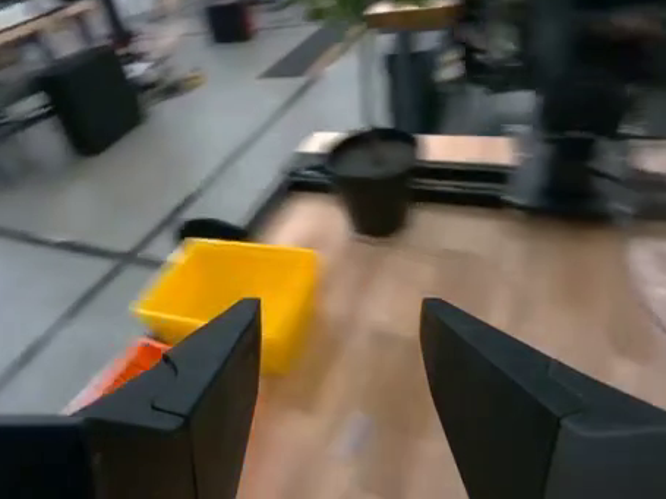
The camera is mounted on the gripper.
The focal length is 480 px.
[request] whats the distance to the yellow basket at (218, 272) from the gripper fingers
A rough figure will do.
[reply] About 42 centimetres.
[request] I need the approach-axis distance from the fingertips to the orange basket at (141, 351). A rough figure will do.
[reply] About 28 centimetres.
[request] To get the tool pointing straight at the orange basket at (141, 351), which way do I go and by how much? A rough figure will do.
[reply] 16 centimetres left and 19 centimetres down.
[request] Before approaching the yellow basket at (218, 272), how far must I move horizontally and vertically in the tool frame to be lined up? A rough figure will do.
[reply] 11 centimetres left and 16 centimetres down.
